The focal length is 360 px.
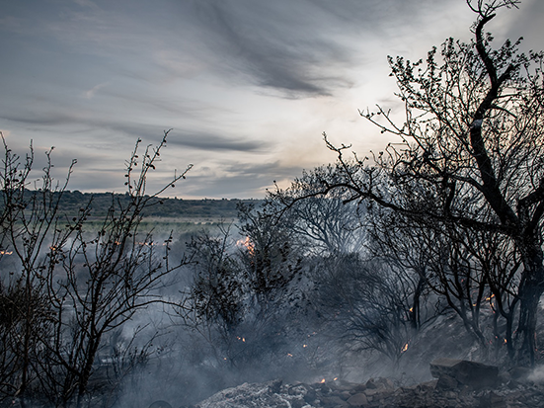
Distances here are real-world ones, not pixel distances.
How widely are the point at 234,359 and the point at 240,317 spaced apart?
5.47 feet

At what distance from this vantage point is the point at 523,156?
607 centimetres

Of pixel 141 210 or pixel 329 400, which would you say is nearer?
pixel 141 210

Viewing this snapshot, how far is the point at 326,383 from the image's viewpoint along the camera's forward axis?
10357mm

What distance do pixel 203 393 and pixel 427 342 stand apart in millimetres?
9035

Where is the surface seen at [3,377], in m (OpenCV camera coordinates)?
(-2.63, 1.71, 3.78)

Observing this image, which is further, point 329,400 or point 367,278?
point 367,278

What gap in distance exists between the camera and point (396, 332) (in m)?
12.8

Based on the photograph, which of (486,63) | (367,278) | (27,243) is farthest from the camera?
(367,278)

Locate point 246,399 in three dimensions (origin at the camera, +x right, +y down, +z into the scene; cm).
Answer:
(-72, 566, 1060)

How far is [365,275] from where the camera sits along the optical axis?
46.5 feet

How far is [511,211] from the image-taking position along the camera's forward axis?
19.3ft

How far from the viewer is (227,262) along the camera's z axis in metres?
17.0

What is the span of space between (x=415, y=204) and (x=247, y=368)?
39.6 feet

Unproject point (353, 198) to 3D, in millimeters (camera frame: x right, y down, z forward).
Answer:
(1345, -93, 5849)

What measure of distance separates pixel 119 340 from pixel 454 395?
65.2 feet

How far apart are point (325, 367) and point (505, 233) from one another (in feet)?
38.7

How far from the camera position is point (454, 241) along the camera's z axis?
17.8 ft

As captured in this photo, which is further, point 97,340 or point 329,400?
point 329,400

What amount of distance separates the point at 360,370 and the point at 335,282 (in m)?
3.63

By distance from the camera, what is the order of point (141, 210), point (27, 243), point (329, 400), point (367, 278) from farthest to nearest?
point (367, 278) > point (329, 400) > point (141, 210) > point (27, 243)

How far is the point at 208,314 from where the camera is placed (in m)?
14.4

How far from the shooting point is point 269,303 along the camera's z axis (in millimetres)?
15646
